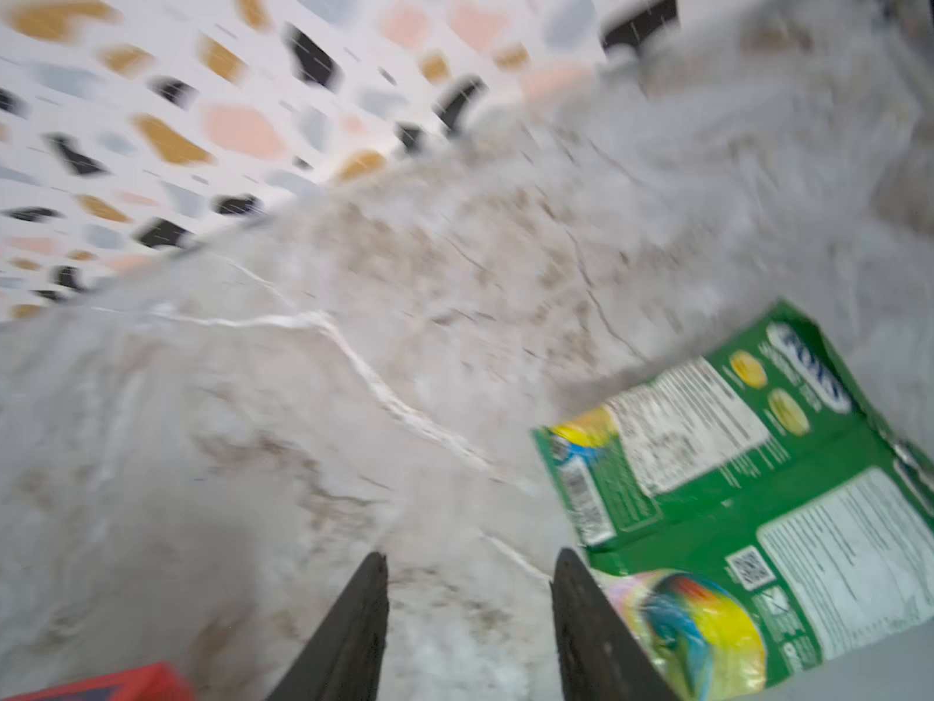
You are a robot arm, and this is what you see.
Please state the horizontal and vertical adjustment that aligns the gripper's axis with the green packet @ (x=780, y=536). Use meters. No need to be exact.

Right by 0.12 meters and down by 0.05 meters

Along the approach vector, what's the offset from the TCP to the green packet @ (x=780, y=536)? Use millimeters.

49 millimeters

